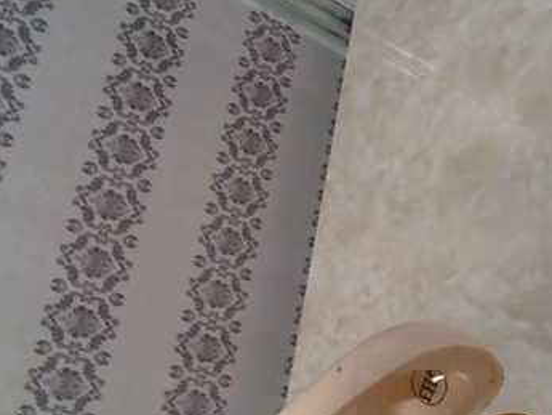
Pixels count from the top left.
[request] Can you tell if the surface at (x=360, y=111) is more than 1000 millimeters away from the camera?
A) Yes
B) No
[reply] B
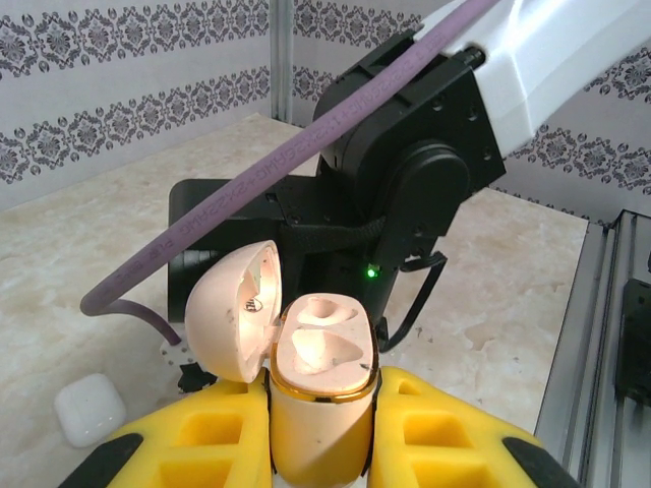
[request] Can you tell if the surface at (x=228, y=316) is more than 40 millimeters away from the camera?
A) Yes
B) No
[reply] A
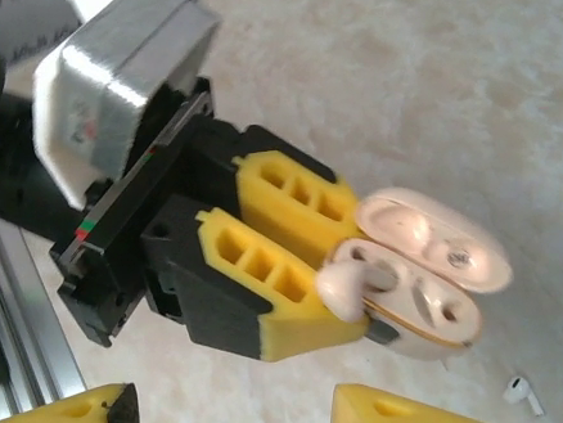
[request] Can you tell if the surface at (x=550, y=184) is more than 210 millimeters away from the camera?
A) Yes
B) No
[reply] A
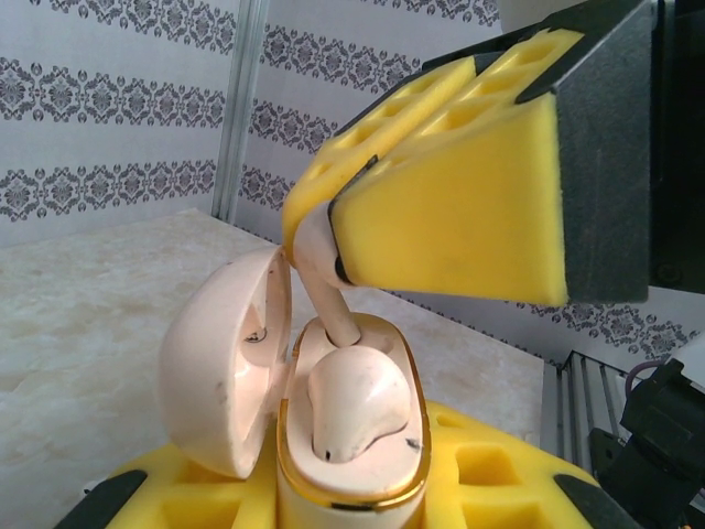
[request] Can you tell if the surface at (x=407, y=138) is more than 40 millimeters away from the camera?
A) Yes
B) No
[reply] A
